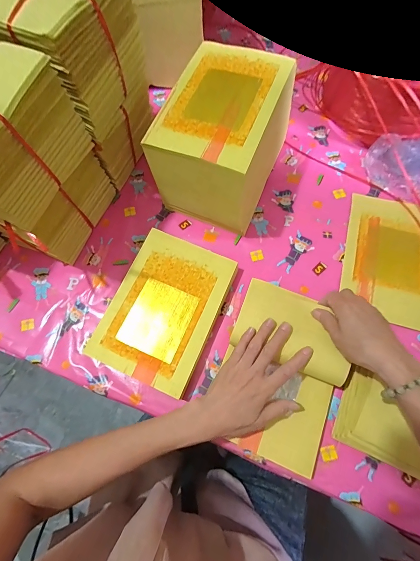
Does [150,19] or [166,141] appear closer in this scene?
[166,141]

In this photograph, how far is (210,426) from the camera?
0.35 meters

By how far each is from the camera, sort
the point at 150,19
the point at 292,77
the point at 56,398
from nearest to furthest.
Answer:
1. the point at 292,77
2. the point at 150,19
3. the point at 56,398

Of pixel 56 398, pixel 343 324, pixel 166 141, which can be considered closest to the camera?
pixel 343 324

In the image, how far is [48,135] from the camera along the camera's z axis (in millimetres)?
342

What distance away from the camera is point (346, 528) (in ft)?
2.37

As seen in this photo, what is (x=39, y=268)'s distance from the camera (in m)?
0.50

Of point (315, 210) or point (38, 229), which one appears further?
point (315, 210)

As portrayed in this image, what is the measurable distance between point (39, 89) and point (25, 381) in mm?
1207

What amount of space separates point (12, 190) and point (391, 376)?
0.46 meters

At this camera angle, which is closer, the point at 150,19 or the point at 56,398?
the point at 150,19

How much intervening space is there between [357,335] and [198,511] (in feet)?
1.05

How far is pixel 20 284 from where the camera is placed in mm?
492

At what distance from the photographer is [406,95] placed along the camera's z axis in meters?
0.46

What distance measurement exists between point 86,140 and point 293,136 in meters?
0.41

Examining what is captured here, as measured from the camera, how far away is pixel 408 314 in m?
0.46

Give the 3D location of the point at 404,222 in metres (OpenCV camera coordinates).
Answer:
(0.349, -0.104, 0.514)

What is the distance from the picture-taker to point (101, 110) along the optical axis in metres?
0.41

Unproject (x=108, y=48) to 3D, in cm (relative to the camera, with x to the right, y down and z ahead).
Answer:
(-13.3, -30.3, 37.5)

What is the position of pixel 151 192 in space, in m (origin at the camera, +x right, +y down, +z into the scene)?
(-0.112, -0.170, 0.552)

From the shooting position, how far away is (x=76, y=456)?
33.2cm

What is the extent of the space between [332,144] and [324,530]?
0.95m

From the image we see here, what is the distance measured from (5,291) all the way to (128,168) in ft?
1.01
